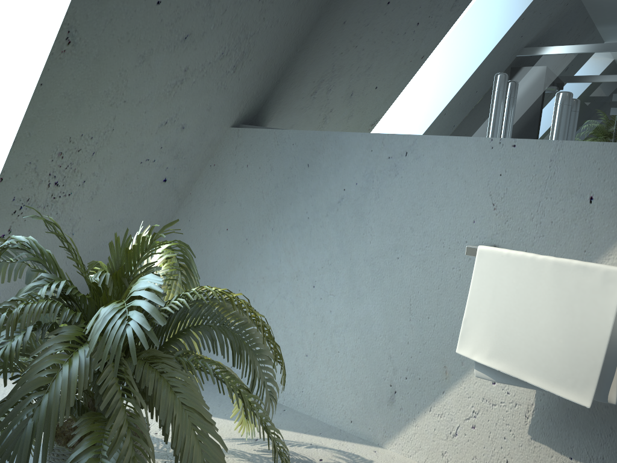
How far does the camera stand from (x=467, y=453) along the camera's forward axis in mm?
1912

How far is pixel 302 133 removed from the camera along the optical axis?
2309mm

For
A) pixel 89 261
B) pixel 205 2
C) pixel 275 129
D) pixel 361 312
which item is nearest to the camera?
pixel 205 2

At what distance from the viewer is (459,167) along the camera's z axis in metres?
1.90

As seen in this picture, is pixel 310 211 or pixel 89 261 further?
pixel 89 261

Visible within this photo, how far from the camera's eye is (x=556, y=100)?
1741 millimetres

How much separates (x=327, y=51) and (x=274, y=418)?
5.28ft

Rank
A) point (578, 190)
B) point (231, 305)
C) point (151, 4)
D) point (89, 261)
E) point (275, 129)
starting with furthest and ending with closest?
point (89, 261), point (275, 129), point (151, 4), point (578, 190), point (231, 305)

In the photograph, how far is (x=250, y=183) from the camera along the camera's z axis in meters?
2.50

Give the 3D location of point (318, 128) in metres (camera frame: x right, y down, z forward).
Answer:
(0.04, -0.46, 2.40)

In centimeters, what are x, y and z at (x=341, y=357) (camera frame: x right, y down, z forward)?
(14, 52, 222)

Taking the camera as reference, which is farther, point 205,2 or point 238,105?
point 238,105

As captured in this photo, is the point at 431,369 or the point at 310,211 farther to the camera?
the point at 310,211

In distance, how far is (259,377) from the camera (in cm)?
159

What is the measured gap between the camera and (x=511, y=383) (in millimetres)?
1650

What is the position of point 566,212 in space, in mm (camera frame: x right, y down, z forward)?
(821, -60, 1700)

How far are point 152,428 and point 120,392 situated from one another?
1.06 m

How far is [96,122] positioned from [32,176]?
33cm

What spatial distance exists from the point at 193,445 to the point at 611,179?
1406 mm

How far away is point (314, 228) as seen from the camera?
2.28 metres

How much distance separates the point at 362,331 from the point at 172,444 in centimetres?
110

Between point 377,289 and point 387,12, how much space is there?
1127mm

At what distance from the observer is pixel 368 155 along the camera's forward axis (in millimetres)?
2120
